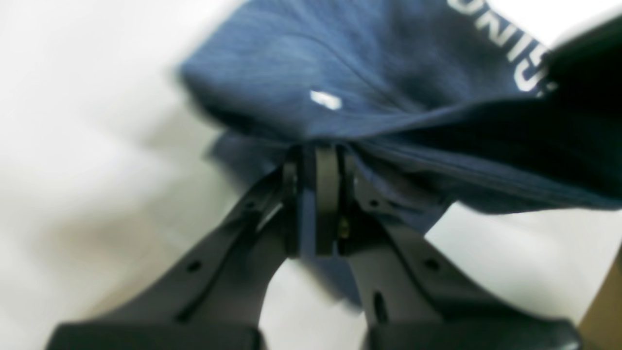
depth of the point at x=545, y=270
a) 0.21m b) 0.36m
a
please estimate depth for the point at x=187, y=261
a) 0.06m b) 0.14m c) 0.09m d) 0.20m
a
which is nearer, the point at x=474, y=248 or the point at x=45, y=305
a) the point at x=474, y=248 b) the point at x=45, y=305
b
